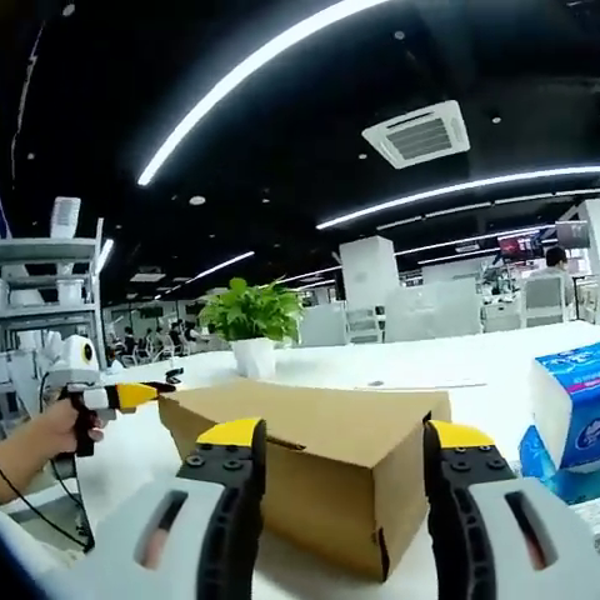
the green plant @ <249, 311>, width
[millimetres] 169mm
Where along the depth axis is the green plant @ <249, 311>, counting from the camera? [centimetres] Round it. 80cm
